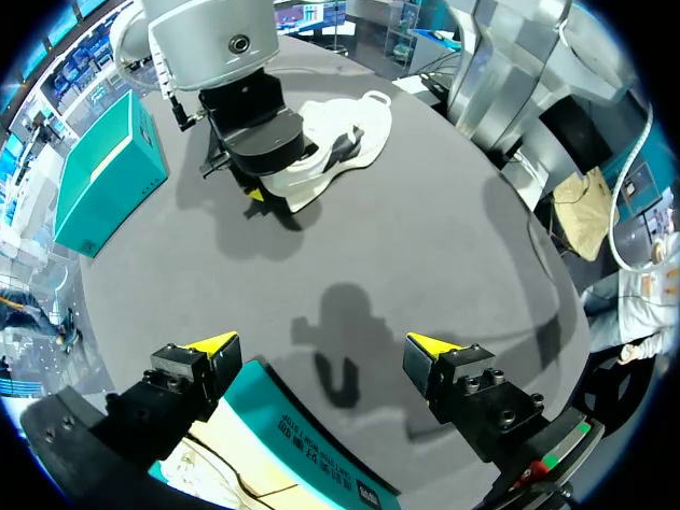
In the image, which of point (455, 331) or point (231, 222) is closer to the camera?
point (455, 331)

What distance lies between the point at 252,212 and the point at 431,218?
299 mm

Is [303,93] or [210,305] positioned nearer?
[210,305]

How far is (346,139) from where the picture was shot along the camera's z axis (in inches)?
12.34

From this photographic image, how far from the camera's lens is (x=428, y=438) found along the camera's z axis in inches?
10.21

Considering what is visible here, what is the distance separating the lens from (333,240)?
1.128 ft

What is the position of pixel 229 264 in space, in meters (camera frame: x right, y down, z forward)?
(-0.172, 0.014, 0.324)

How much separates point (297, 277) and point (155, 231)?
0.301 m

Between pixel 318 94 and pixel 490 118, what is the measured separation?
1.903ft

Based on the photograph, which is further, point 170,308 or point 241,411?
point 170,308

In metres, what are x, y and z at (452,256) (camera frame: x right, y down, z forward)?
(0.186, 0.003, 0.347)

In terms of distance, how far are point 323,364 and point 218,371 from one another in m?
0.241

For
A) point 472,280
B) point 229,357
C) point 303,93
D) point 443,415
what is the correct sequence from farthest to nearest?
1. point 303,93
2. point 472,280
3. point 229,357
4. point 443,415

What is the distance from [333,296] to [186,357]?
0.861ft

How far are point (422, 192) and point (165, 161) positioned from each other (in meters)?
0.556

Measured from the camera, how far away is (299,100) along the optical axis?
43.5cm

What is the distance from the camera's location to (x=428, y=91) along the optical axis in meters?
0.801

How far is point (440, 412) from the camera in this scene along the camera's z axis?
6.7 centimetres

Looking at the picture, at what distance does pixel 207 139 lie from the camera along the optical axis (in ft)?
1.298

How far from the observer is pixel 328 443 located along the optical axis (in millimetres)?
246

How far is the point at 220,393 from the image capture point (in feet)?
0.250

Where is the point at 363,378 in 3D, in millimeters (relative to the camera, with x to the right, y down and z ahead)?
(35, 175, 289)

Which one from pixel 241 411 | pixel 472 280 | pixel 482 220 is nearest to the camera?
pixel 241 411
